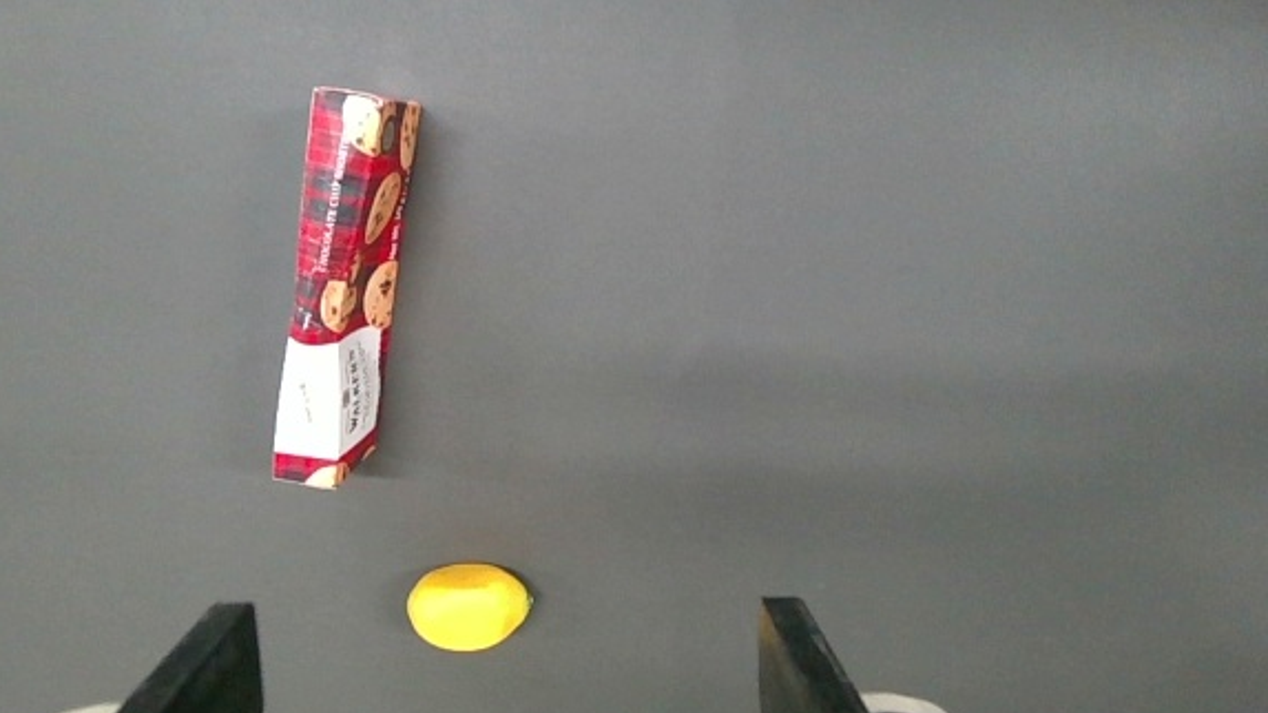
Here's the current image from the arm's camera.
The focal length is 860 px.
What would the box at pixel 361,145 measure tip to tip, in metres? ~0.227 m
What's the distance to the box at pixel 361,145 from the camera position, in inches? ~18.4 in
